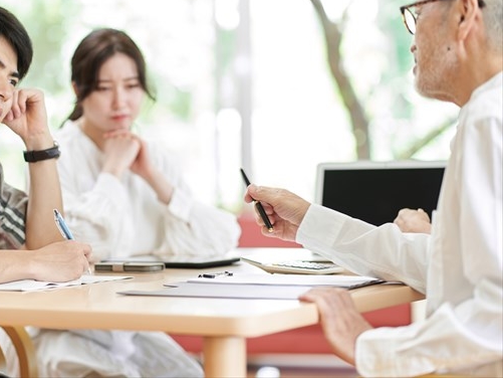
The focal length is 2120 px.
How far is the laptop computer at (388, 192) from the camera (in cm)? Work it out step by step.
Opposite edges: (315, 194), (439, 192)
Actual size ≈ 26.2 cm
Size in the image = √((439 − 315)² + (194 − 192)²) = 124 px
Distance = focal length × actual size / size in the image = 2120 × 26.2 / 124 = 447.9 cm
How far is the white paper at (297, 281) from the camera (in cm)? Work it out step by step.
Opposite edges: (191, 278), (383, 282)
Actual size ≈ 34.3 cm
Size in the image = √((383 − 191)² + (282 − 278)²) = 192 px
Distance = focal length × actual size / size in the image = 2120 × 34.3 / 192 = 378.7 cm
